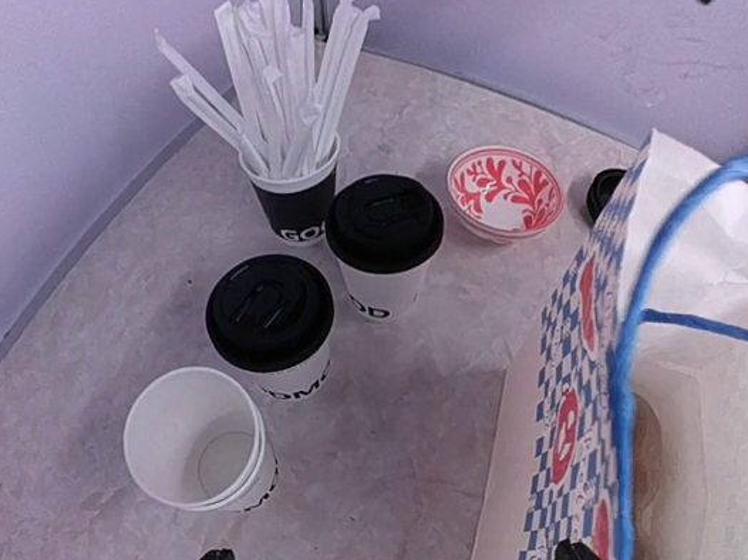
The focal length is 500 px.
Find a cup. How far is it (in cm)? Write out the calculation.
Pixel: (386, 222)
Opposite edges: (327, 223), (427, 264)
Apparent size = sqrt((427 - 327)^2 + (264 - 223)^2) = 108 px
Actual size: about 8.1 cm
Depth = focal length * actual size / apparent size = 500 * 8.1 / 108 = 37.5 cm
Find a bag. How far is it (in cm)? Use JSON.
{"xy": [731, 509], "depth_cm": 26.2}
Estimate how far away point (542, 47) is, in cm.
60.7
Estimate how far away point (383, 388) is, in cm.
42.7
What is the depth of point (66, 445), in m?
0.394
